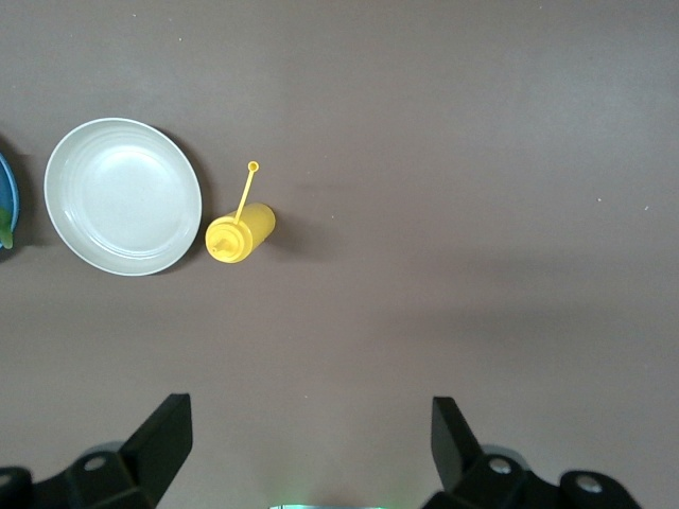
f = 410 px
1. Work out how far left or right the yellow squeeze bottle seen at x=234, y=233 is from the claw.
left: 9.0 cm
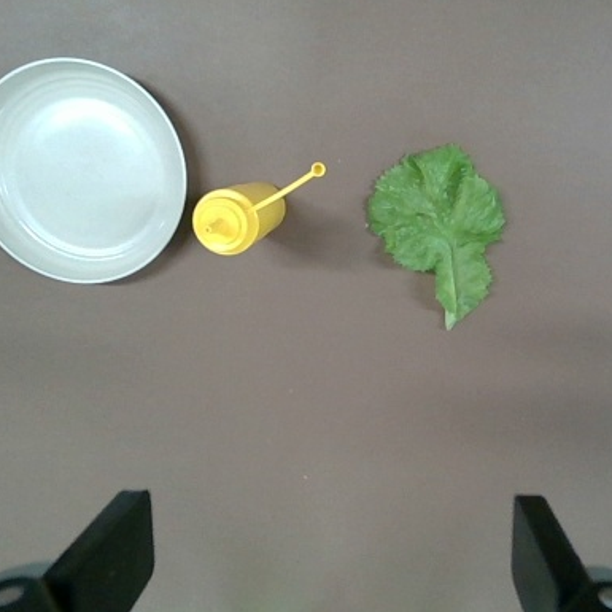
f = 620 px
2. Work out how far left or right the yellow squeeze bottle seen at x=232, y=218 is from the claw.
left: 8.8 cm
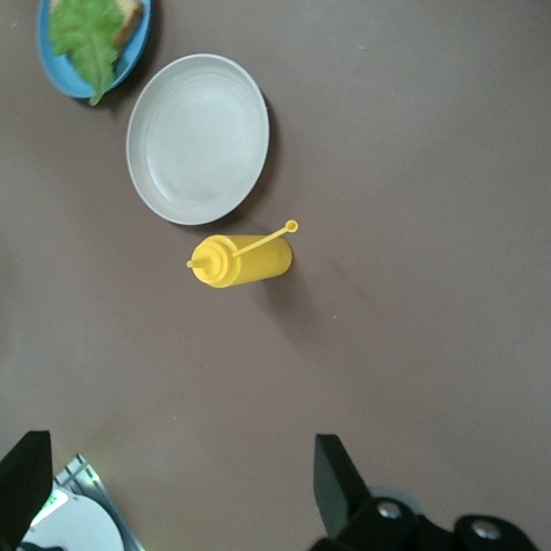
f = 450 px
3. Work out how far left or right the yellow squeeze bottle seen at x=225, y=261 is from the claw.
right: 2.1 cm
